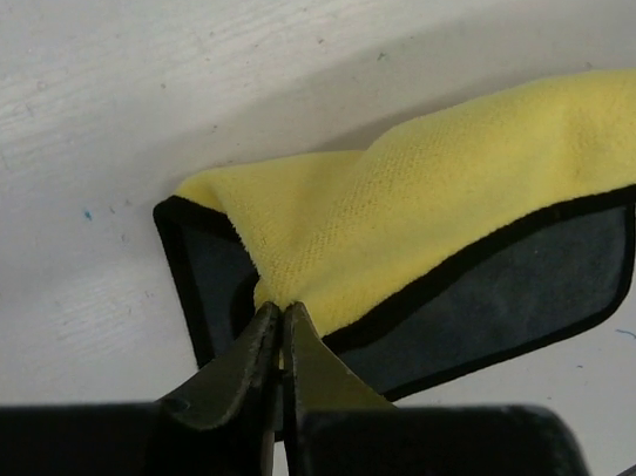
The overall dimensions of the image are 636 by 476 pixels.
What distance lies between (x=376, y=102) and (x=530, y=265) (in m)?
0.15

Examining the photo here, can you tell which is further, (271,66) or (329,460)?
(271,66)

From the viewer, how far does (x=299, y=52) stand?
8.38 inches

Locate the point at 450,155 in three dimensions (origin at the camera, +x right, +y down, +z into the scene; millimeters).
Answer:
(48, -30, 168)

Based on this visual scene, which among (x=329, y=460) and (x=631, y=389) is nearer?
(x=329, y=460)

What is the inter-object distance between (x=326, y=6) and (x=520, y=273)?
195 millimetres

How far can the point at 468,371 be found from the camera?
298 mm

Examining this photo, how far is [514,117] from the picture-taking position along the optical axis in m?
0.17

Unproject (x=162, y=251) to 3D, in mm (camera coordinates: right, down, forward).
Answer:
(-75, 6, 219)

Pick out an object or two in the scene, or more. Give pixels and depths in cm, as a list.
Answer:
- yellow cloth (457,203): 16.9 cm

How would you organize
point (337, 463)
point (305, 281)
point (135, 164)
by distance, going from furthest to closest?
1. point (135, 164)
2. point (305, 281)
3. point (337, 463)

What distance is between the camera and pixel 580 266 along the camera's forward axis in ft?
0.99

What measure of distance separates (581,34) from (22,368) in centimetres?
34.3

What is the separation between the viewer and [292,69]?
214mm

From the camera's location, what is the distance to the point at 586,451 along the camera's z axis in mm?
363

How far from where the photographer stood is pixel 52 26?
0.592 ft

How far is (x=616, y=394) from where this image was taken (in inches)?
14.01

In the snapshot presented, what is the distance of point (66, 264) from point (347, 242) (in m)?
0.14
